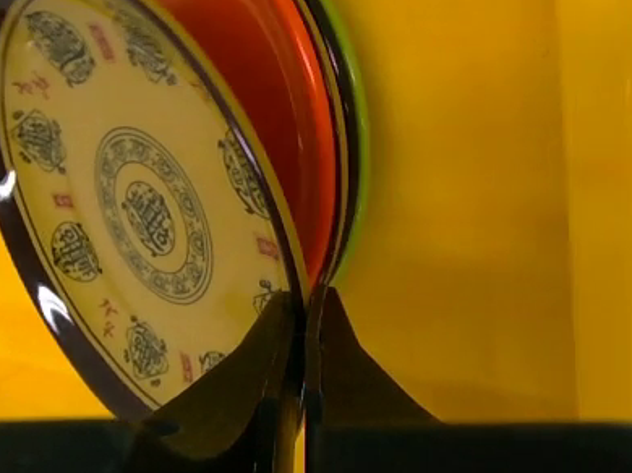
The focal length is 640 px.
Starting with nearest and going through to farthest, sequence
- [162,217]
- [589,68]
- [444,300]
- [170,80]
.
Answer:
[589,68] < [170,80] < [162,217] < [444,300]

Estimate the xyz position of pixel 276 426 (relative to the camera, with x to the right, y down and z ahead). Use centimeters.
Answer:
(-0.5, 2.2, 7.4)

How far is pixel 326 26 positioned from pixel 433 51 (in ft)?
0.101

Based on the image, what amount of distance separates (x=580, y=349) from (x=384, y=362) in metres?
0.078

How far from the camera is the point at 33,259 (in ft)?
0.694

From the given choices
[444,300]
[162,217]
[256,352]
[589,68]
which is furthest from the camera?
[444,300]

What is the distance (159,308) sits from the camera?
0.185 meters

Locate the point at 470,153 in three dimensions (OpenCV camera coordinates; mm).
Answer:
(43, -23, 175)

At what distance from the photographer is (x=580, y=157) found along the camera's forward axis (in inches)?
5.04

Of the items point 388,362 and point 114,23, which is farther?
point 388,362

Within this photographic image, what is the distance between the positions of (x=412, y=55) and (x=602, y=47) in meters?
0.063

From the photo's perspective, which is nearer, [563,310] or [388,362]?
[563,310]

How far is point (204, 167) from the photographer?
15.1cm

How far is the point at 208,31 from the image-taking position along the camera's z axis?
171mm

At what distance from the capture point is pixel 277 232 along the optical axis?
0.466 feet

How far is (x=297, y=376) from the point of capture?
92 millimetres

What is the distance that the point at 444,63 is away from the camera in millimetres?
172

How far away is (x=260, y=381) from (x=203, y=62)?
76mm

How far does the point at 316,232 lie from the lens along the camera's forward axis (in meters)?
0.168

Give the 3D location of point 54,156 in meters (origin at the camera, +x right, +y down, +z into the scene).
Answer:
(-0.077, -0.024, 0.190)

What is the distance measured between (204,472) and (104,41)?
0.135m

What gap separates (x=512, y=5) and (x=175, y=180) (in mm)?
95

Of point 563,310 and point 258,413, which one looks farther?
point 563,310
